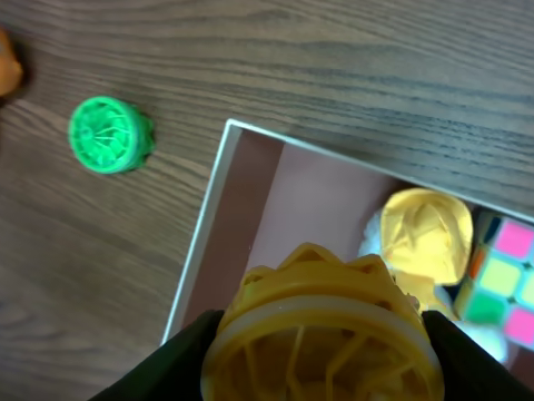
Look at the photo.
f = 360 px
**Question:** So the gripper opens to 3.3 inches. Is the round green plastic spoked toy at <110, 129> narrow enough for it? Reply YES or NO.
**Answer:** YES

**Question:** left or right: which way should the round green plastic spoked toy at <110, 129> move to be centred horizontally in the shot?
**Answer:** right

